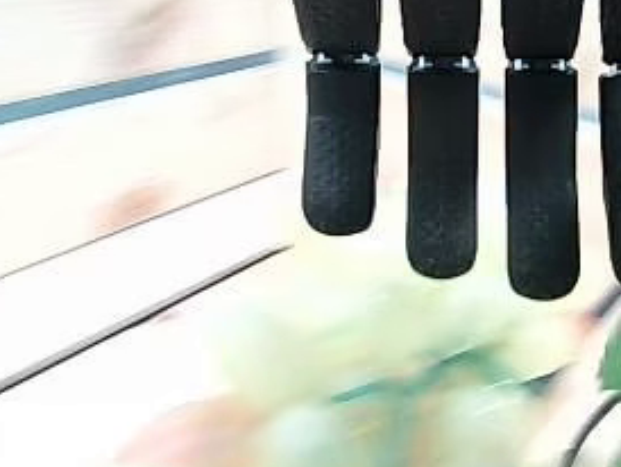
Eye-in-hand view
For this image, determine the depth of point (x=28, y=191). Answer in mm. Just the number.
315

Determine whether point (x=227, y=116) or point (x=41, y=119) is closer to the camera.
point (x=41, y=119)

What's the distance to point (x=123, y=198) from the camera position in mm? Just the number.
344

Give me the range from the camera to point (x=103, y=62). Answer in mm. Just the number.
320

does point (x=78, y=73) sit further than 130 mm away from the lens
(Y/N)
Y

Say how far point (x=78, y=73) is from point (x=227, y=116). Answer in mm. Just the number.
76

